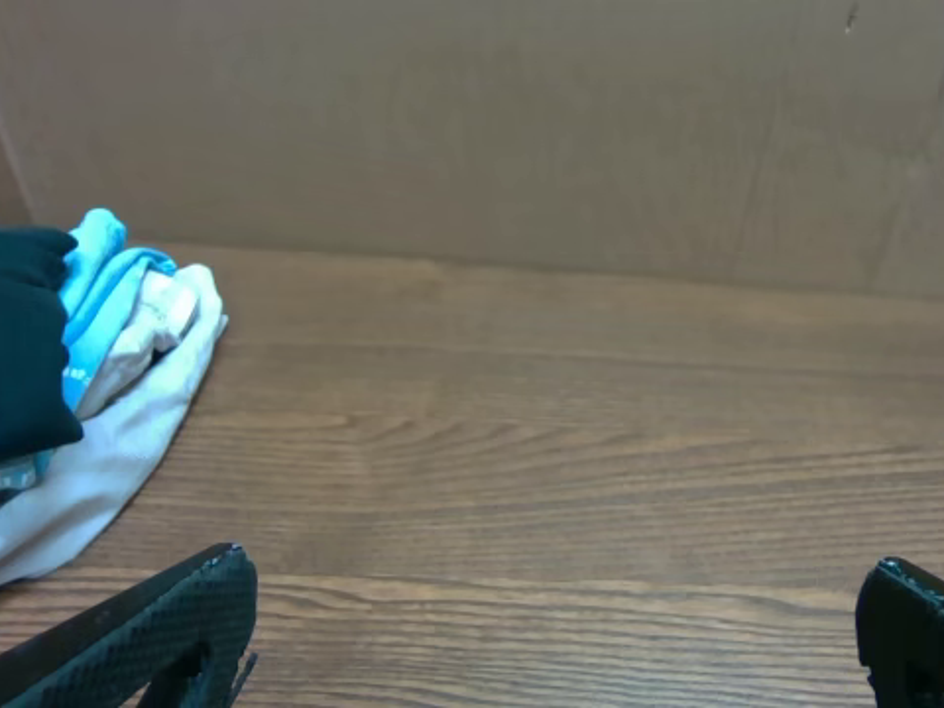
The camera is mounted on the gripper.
Lateral offset, tool tip to the cream garment at x=42, y=528 in cm? Answer: 22.0 cm to the left, more or less.
How far in front of the end effector tip, along its axis, is the cream garment at x=42, y=528 in cm? Answer: Approx. 13.7 cm.
